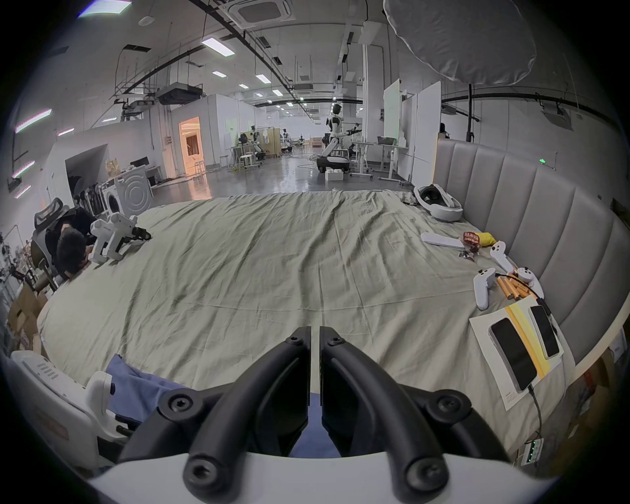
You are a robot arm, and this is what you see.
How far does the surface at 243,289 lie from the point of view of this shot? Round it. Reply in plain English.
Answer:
About 37 cm from the camera.
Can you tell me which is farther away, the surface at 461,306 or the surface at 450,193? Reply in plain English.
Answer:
The surface at 450,193 is further away.
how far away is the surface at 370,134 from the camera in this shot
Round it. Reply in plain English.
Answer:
Somewhere near 445 cm.
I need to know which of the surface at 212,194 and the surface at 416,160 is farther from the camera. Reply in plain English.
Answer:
It's the surface at 212,194.
